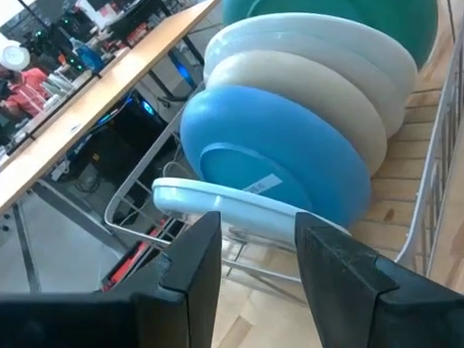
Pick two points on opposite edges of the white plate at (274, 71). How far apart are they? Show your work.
True size ≈ 15.5 cm
Opposite edges: (228, 57), (385, 140)
Size in pixels = √((385 - 228)² + (140 - 57)²) = 178 px
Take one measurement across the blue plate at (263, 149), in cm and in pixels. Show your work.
True size ≈ 16.6 cm
Opposite edges: (182, 118), (369, 180)
Size in pixels = √((369 - 182)² + (180 - 118)²) = 197 px
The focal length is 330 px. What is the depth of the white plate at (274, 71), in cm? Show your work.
Distance from the camera = focal length · true size / size in pixels = 330 · 15.5 / 178 = 28.7 cm
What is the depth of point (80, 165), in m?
2.157
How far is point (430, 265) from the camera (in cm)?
27.7
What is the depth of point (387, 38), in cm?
25.4
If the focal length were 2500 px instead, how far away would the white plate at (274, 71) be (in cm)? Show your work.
Distance from the camera = focal length · true size / size in pixels = 2500 · 15.5 / 178 = 217.7 cm
